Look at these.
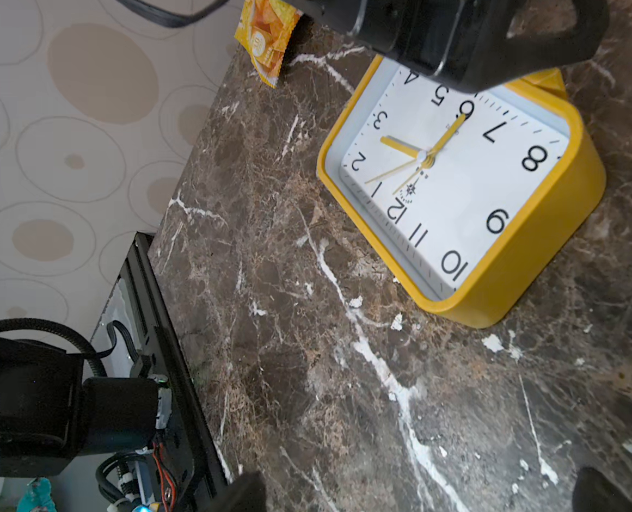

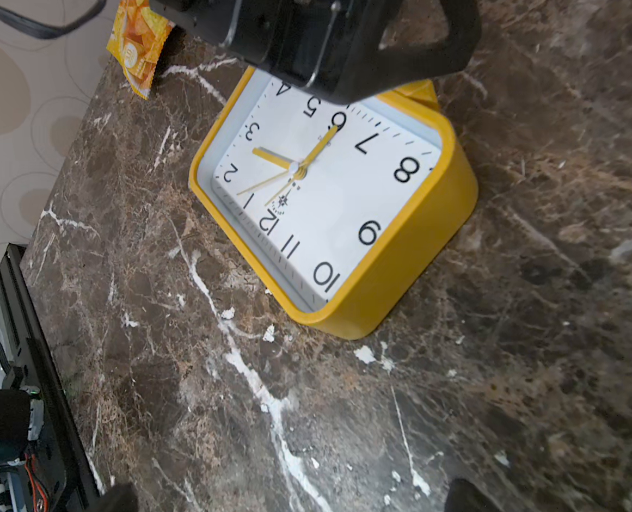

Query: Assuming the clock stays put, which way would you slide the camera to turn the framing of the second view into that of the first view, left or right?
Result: left
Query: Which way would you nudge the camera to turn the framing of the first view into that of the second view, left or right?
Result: right
